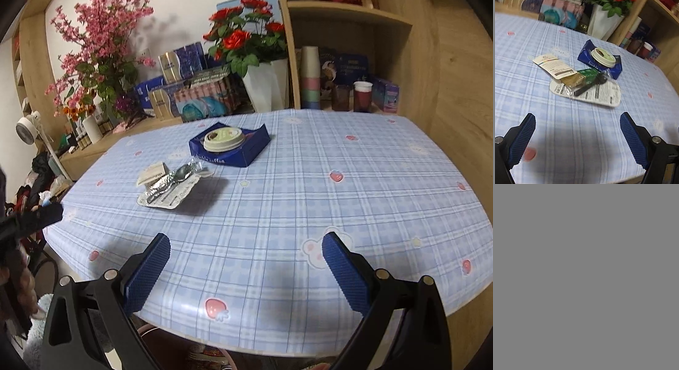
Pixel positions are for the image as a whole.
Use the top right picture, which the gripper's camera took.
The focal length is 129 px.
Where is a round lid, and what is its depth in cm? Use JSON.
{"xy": [601, 59], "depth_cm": 39.2}
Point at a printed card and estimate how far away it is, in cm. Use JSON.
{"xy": [555, 65], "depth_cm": 32.2}
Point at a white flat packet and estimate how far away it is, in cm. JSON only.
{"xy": [594, 94], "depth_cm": 29.2}
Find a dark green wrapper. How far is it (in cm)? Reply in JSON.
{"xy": [584, 80], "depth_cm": 30.7}
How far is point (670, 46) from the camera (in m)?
0.721
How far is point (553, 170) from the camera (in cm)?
16.7
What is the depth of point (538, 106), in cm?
24.4
